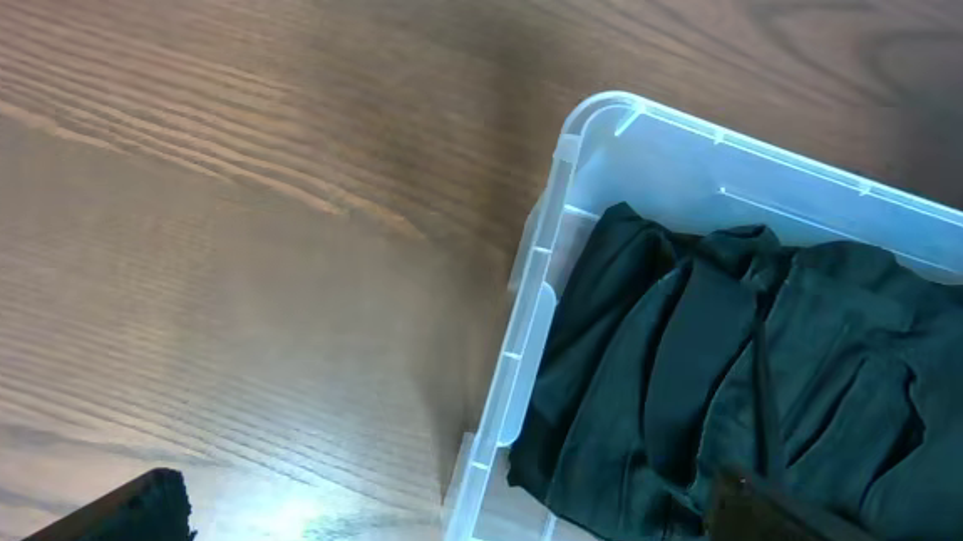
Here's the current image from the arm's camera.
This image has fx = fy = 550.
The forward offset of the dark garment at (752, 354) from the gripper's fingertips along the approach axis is 0.183 meters.
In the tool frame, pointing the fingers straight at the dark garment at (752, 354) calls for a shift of 0.175 meters right and 0.083 meters down.
